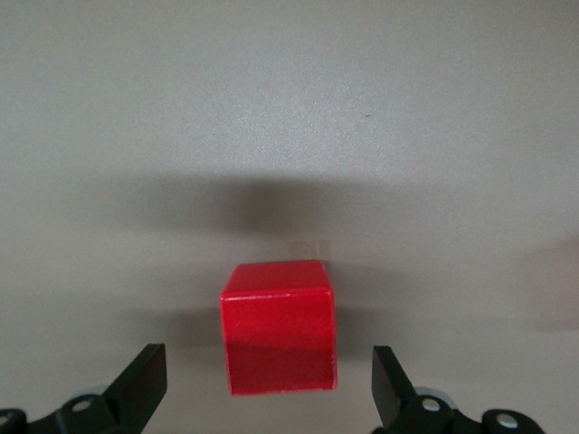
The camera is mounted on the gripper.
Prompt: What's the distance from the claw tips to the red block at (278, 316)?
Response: 2.2 centimetres

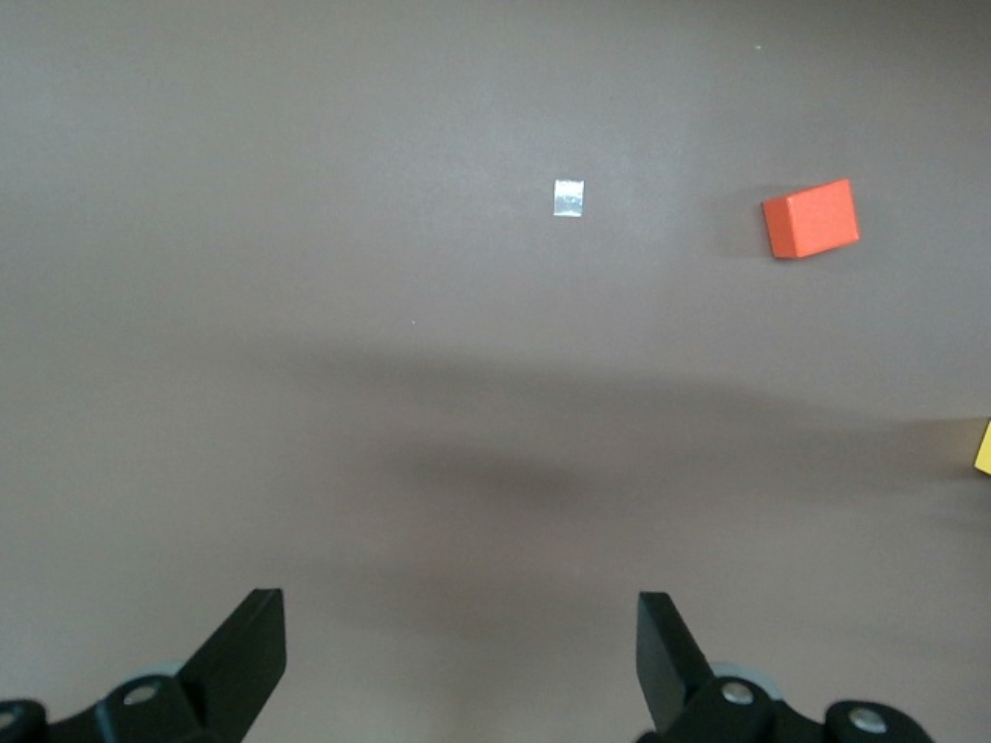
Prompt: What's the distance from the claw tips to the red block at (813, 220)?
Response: 44.3 centimetres

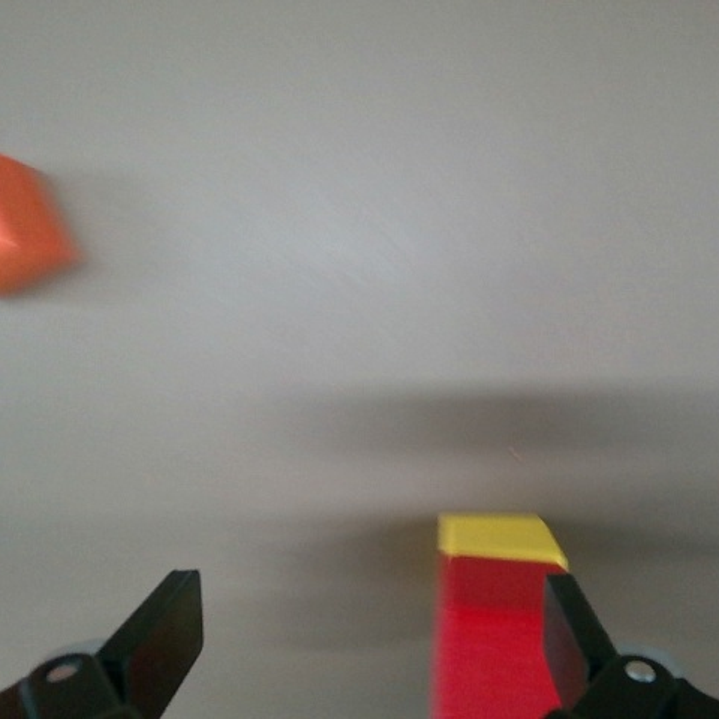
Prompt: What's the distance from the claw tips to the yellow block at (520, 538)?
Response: 11.6 centimetres

